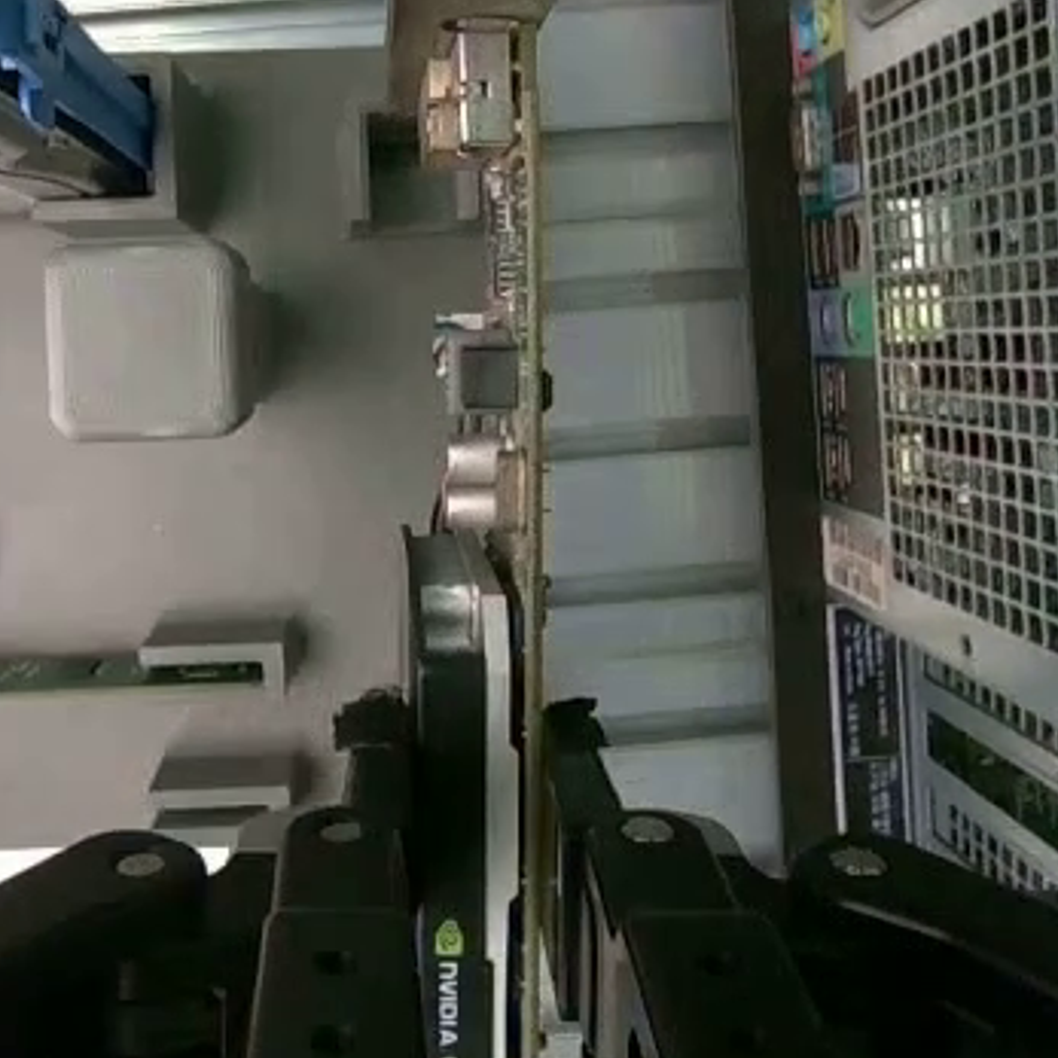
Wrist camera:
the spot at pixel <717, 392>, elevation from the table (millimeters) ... 0
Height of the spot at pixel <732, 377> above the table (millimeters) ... 0
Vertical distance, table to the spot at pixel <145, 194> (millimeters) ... 36
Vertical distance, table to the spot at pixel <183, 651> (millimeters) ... 26
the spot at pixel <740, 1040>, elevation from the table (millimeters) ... 246
